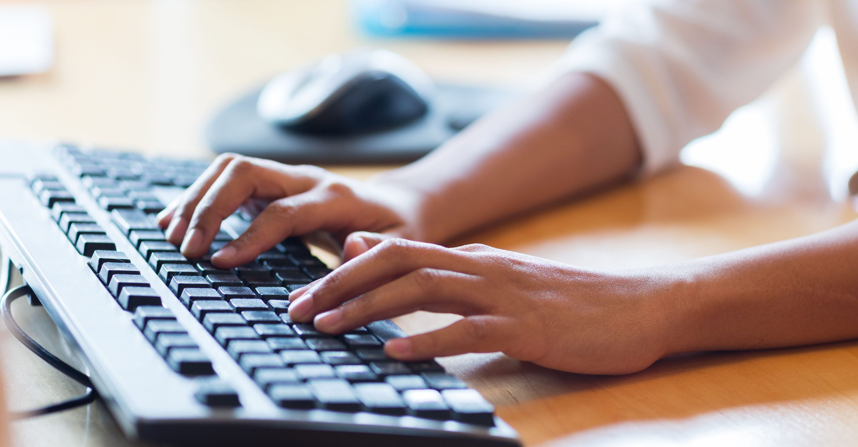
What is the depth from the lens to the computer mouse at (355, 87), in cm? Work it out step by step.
Opposite edges: (257, 102), (432, 85)
Actual size across the line of sight ≈ 13.7 cm
Size in the image = √((432 - 257)² + (102 - 85)²) = 176 px
Focal length ≈ 1740 px
Depth = focal length × actual size / size in the image = 1740 × 13.7 / 176 = 135.4 cm
